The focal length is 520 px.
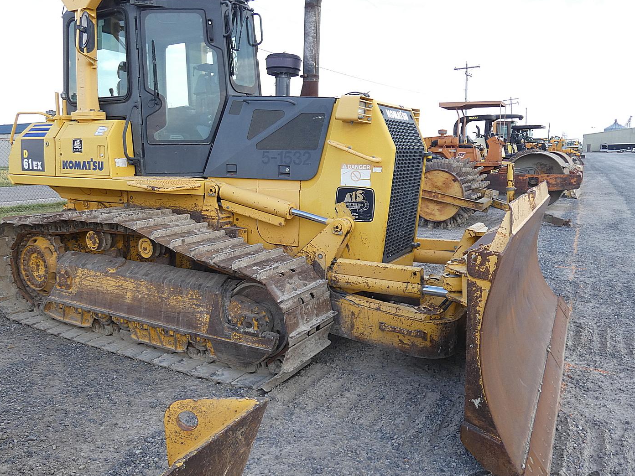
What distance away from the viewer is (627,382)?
400 cm

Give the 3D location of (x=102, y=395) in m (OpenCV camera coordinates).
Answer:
(-1.57, 1.15, 3.75)

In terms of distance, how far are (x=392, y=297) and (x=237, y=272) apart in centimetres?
173

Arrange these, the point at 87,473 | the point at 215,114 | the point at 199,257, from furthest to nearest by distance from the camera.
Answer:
the point at 215,114, the point at 199,257, the point at 87,473

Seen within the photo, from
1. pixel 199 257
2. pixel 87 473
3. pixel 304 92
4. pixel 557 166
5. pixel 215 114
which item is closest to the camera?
pixel 87 473

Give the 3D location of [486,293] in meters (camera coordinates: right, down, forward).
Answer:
(0.89, 0.29, 2.79)

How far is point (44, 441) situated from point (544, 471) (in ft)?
9.58

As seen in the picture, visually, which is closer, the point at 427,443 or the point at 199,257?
the point at 427,443

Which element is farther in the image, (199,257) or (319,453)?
(199,257)

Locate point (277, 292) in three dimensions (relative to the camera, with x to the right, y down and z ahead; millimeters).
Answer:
(-282, 379, 3608)

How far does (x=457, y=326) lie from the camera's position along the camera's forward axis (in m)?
3.90

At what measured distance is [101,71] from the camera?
194 inches

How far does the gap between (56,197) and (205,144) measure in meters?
10.9

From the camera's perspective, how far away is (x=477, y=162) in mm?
14693

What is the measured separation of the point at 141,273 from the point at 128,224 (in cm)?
60

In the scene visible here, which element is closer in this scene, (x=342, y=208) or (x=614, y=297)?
(x=342, y=208)

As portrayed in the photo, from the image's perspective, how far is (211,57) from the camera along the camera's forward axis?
461 centimetres

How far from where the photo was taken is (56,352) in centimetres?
452

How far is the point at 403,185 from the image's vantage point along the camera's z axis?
4.68 metres

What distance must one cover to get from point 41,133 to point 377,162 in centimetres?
361

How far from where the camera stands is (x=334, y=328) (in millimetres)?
4131

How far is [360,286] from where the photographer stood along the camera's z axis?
4.13 meters

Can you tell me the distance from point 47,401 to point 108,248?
1587 millimetres
